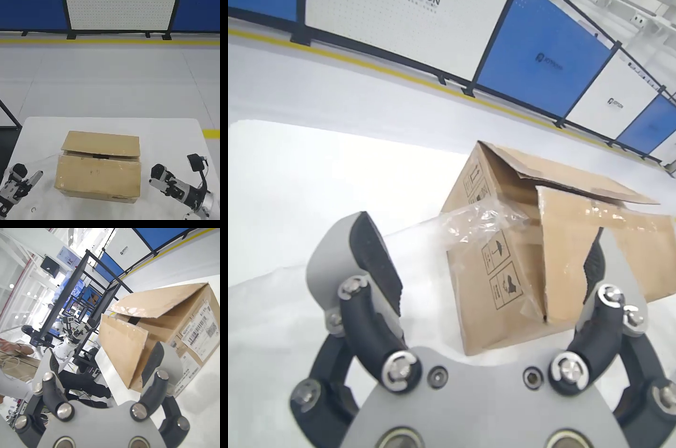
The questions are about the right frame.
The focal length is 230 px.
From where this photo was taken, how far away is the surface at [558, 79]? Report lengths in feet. 7.9 ft.
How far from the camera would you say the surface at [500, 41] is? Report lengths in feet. 6.6 ft.
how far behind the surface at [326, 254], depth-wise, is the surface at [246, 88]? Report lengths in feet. 4.0 ft.
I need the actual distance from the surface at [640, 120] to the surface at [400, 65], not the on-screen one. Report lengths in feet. 12.0 ft.
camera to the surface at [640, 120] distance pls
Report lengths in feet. 10.3 ft.
